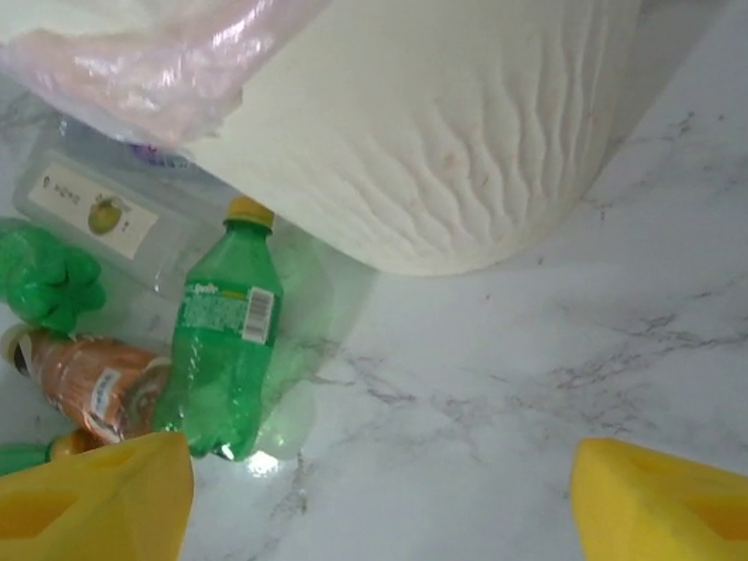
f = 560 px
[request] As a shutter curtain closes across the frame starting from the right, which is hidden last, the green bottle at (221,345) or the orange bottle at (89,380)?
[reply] the orange bottle
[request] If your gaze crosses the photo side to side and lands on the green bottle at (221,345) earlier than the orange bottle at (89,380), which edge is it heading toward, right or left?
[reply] left
